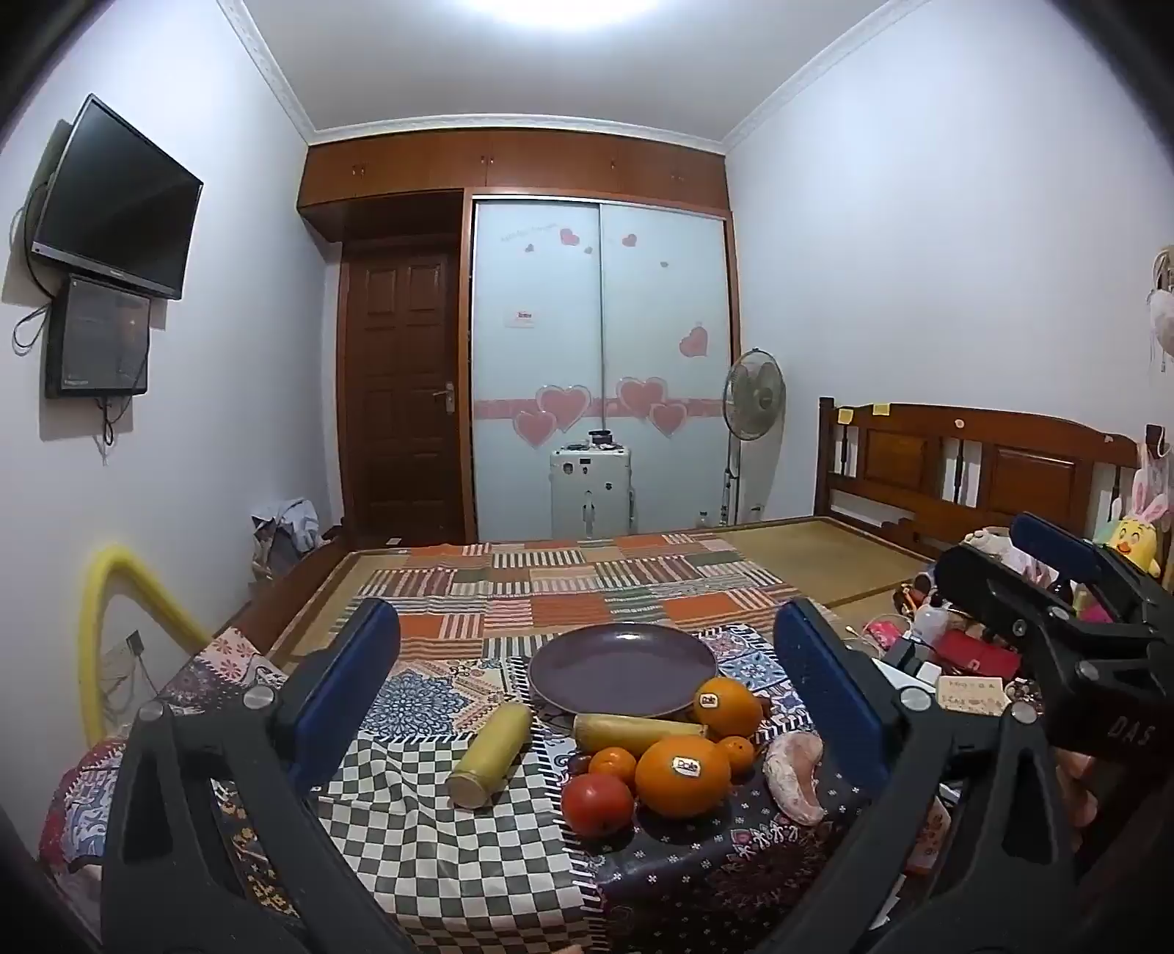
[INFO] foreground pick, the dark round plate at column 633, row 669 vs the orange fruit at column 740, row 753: The orange fruit.
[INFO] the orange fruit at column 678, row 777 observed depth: 9.5 inches.
